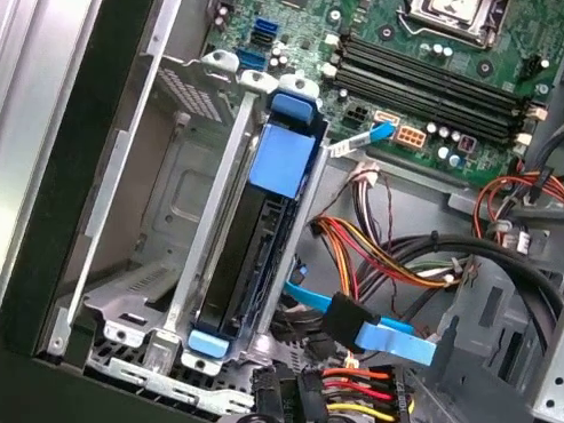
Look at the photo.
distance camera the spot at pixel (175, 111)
approx. 0.322 m
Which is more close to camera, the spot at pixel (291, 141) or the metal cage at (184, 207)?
the spot at pixel (291, 141)
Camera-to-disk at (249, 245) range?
approx. 0.196 m
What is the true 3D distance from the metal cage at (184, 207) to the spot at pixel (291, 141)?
approx. 0.178 m
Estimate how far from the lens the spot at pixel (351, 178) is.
approx. 0.339 m
